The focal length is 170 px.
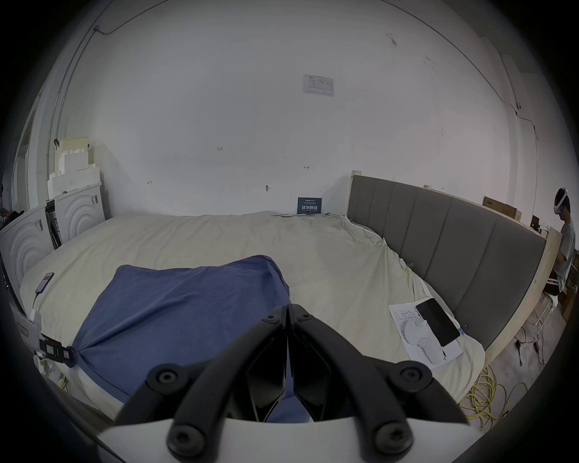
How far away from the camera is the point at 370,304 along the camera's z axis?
397 mm

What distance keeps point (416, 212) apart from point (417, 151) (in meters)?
1.131

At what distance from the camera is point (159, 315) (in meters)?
0.314

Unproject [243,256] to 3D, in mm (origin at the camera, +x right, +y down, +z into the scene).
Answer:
(-169, 89, 613)

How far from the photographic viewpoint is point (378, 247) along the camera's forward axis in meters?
0.662

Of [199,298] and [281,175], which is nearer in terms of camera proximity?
[199,298]

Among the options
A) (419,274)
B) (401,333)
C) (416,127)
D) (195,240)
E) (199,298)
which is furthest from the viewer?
(416,127)

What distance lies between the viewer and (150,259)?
0.521 m

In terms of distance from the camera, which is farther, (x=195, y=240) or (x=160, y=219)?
(x=160, y=219)

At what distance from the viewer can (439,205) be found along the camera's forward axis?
39.5 cm

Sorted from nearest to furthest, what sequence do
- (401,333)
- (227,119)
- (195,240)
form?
(401,333), (195,240), (227,119)

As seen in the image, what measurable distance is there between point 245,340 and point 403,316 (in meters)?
0.457

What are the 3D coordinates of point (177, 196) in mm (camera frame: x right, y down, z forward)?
(-863, -270, 1123)

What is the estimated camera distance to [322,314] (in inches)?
14.97

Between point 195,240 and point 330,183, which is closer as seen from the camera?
point 195,240

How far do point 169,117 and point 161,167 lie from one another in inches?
15.70

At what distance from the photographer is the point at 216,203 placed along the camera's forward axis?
1174 mm

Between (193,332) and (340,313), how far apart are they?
0.350m

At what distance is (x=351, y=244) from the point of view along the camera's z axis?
0.703 m

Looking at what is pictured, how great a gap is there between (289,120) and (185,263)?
41.80 inches

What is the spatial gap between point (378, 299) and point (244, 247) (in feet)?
1.706

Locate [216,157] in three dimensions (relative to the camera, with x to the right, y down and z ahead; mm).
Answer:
(-514, -524, 1058)

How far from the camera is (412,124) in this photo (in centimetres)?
104.0
